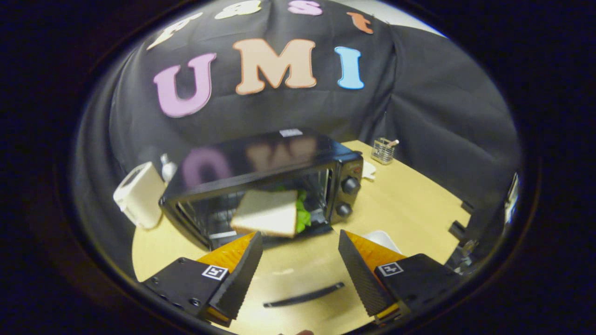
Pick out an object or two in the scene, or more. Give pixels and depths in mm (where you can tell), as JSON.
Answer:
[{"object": "small white bottle", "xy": [166, 166]}, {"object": "wire holder", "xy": [384, 150]}, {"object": "white plate", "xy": [382, 239], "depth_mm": 253}, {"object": "wooden table", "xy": [409, 204], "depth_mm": 369}, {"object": "black toaster oven", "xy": [260, 163], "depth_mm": 219}, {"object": "white pop-up toaster", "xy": [139, 195]}]

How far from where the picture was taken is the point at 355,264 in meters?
0.087

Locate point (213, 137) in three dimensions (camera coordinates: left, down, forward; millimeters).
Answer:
(366, -172, 546)

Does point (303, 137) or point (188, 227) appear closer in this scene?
point (188, 227)

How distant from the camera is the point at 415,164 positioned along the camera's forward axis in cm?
83.5

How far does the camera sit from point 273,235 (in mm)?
213

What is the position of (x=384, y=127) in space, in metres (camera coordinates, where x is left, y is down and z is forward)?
(-0.590, -0.373, 0.914)

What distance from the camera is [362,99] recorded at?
0.697 meters

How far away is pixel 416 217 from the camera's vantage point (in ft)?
1.057

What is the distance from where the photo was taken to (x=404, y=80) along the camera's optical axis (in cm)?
62.5

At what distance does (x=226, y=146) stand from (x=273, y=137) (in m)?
0.106

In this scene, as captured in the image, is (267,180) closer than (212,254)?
No

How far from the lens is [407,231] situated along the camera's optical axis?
0.945ft

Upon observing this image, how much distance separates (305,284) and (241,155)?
28.7cm

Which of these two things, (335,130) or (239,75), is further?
(335,130)

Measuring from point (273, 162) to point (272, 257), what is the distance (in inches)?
8.61

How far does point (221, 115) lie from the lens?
0.508 m

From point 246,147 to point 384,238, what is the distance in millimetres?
343
